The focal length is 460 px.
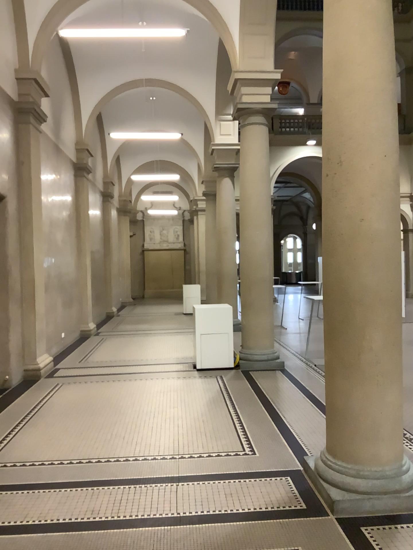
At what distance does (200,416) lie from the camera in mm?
4918

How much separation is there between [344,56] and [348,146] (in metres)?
0.62

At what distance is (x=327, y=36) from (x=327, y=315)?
6.54ft

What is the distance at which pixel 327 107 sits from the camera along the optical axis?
329cm

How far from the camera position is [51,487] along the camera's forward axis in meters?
3.50

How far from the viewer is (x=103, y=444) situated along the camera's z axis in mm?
4305

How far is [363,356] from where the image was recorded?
124 inches

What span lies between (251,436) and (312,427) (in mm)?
614

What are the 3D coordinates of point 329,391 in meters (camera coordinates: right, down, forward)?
(0.88, 0.87, 3.29)

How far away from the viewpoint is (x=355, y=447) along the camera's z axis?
126 inches

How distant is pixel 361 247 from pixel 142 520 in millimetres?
2332

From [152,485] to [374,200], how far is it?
264 cm

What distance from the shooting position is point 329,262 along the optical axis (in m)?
3.30

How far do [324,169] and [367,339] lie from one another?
4.06 ft

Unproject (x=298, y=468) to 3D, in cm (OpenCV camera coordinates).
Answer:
(74, 159, 367)

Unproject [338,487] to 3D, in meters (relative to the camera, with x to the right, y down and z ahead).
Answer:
(0.90, 1.48, 3.12)

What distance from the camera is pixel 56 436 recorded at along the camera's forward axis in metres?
4.54

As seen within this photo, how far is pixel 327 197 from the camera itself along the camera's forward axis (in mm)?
3293
